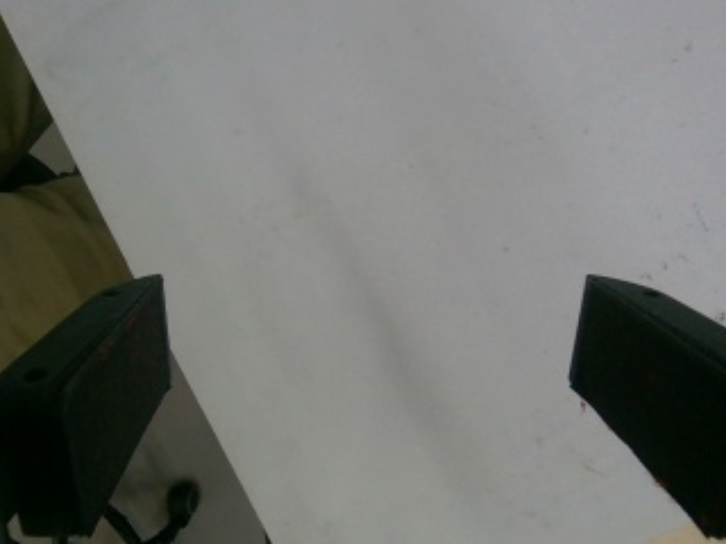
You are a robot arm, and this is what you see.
camera depth of the surface at 625,515	243 millimetres
lens-to-surface at 314,223 distance	232 millimetres
viewer distance to the surface at 259,173	230 millimetres
the surface at 375,121 depth (from camera)	231 millimetres
point-to-point distance the surface at 559,268–the surface at 345,313	101 millimetres
